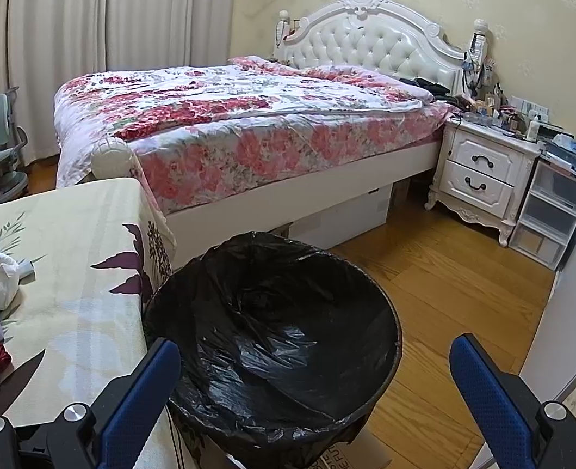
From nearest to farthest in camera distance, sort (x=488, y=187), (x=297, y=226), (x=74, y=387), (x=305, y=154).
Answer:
(x=74, y=387), (x=305, y=154), (x=297, y=226), (x=488, y=187)

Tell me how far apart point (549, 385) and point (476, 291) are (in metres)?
0.831

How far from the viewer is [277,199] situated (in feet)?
3.424

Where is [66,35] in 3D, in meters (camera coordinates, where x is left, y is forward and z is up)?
(1.849, 1.926, 1.637)

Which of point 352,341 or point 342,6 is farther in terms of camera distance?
point 342,6

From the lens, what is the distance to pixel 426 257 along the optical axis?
4.627 ft

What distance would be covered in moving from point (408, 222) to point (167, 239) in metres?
1.387

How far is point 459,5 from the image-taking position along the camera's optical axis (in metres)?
1.567

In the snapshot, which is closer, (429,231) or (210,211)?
(210,211)

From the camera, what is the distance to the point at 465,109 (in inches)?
63.90

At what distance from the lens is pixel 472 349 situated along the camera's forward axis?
0.091m

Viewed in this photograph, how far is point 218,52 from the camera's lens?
2.998m

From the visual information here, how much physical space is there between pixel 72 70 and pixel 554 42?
346.9cm

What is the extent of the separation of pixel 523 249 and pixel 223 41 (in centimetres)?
319.5

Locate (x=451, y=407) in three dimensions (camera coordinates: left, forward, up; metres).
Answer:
(-0.457, 0.773, -0.490)

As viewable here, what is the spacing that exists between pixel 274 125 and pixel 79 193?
2.018ft

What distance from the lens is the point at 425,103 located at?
57.65 inches

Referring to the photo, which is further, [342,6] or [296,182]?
[342,6]

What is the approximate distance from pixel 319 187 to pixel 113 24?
8.266 ft

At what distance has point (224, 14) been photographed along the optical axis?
2.809 metres

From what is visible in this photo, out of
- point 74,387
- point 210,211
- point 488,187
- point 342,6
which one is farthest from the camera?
point 342,6

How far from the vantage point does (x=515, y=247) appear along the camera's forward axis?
4.894 feet

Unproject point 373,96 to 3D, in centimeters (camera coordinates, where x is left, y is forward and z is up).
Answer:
(-36.0, 131.9, 59.9)
